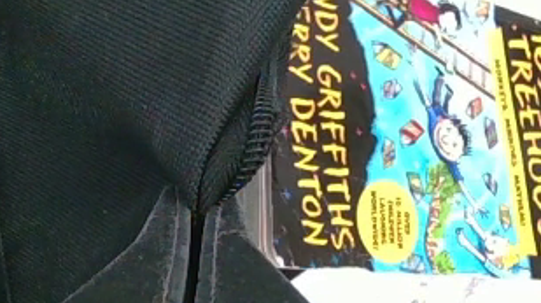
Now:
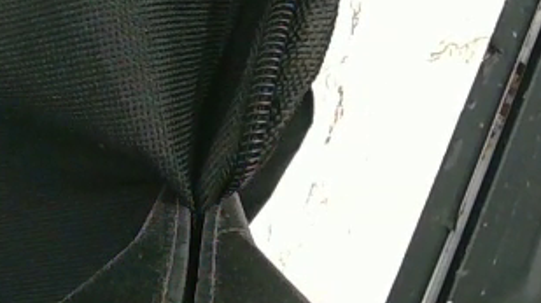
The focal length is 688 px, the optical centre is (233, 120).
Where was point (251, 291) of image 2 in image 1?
on the gripper
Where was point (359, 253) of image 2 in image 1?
out of view
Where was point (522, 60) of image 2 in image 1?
out of view
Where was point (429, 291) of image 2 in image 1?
out of view
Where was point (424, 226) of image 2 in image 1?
out of view
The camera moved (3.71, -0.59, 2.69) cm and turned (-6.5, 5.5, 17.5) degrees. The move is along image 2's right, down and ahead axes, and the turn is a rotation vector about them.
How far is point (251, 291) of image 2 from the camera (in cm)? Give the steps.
Match in image 1: it moves with the camera, so can't triangulate
Depth ≈ 9.1 cm
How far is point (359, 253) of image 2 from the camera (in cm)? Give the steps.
Match in image 1: out of view, so can't triangulate
Depth ≈ 34.8 cm
